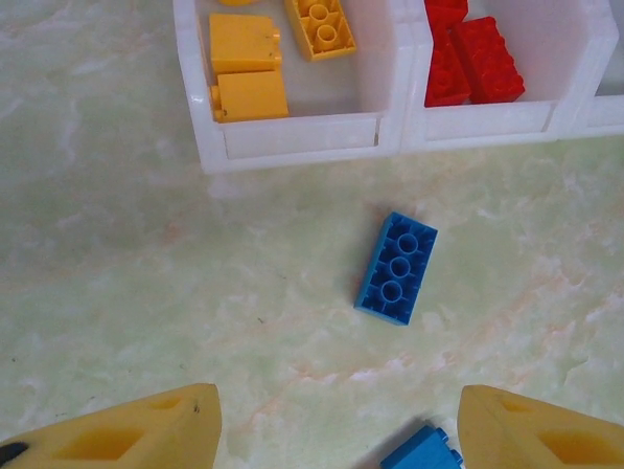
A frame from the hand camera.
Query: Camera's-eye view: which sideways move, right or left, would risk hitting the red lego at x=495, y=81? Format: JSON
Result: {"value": "right"}
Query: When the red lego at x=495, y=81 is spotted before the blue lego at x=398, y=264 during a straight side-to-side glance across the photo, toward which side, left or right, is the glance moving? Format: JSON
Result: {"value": "left"}
